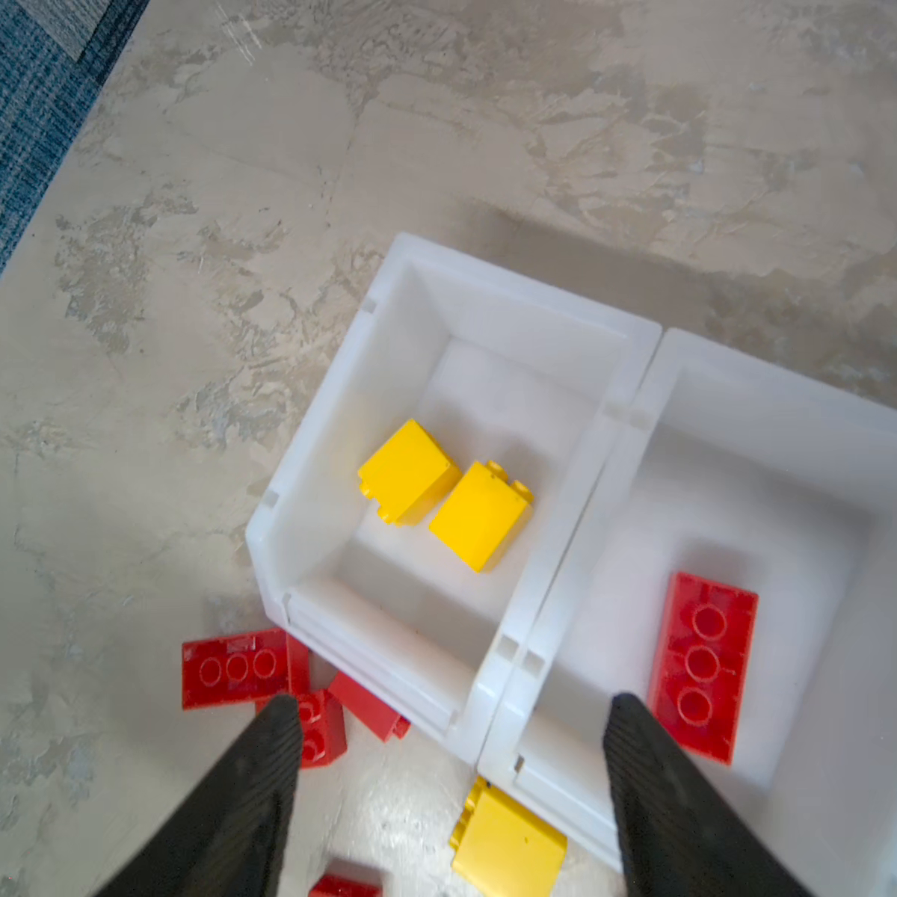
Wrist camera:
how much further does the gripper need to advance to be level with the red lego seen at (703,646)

9.1 centimetres

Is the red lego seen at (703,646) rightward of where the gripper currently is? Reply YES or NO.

YES

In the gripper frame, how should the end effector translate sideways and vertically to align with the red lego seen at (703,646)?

Right by 10.3 centimetres, down by 7.5 centimetres

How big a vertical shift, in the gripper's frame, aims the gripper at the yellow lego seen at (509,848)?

Down by 14.3 centimetres

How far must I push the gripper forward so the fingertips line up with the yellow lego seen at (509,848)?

5.4 centimetres

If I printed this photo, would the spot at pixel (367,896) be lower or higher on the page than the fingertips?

Lower

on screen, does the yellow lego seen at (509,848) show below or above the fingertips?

Below

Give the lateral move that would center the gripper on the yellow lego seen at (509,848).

Right by 2.2 centimetres

